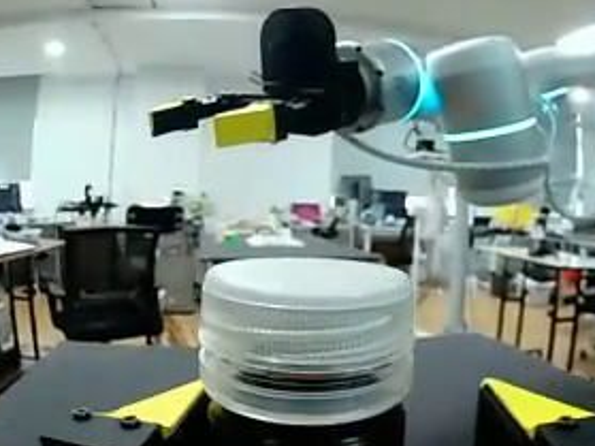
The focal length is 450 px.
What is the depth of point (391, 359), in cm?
7.9
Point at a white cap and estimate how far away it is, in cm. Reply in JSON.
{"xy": [308, 340], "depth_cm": 7.3}
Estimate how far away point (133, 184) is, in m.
4.195
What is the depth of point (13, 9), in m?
2.640
